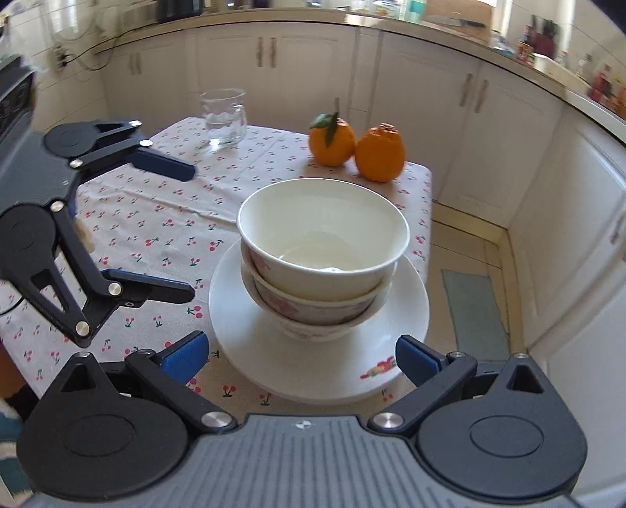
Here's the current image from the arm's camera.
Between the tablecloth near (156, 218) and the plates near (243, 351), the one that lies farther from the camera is the tablecloth.
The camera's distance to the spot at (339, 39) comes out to 83.4 cm.
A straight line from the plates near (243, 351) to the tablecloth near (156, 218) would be 24.4 cm long.
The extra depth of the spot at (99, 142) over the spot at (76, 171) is 2.5 cm.
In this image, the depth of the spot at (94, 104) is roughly 128.2 cm.
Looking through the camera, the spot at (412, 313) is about 23.4 cm away.
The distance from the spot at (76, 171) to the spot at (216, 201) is 24.2 cm.
